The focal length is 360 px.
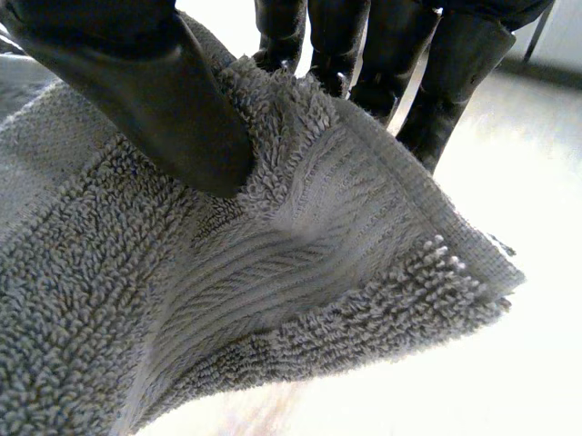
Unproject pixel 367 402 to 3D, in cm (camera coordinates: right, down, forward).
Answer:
(12.8, 30.1, 57.0)

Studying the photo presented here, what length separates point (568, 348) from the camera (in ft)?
1.920

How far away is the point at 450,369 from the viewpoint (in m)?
0.598

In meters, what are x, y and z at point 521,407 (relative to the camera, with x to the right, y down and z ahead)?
(0.360, 0.297, 0.547)

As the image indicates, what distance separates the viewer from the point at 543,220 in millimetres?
742

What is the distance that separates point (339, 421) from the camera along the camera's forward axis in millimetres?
563

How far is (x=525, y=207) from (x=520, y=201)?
0.061 feet

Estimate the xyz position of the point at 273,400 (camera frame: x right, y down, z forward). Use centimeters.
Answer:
(-2.4, 30.6, 58.8)

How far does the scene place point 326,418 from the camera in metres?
0.566

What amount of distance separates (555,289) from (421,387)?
1.031ft

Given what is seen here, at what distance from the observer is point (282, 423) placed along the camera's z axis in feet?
1.848

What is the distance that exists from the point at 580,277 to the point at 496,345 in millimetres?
218

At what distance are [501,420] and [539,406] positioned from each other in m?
0.063

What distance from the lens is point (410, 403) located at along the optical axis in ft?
1.869

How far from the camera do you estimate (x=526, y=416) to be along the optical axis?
1.767 ft

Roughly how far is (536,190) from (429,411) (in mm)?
544

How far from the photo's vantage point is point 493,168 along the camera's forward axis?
2.780 feet

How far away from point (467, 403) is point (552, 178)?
555 mm
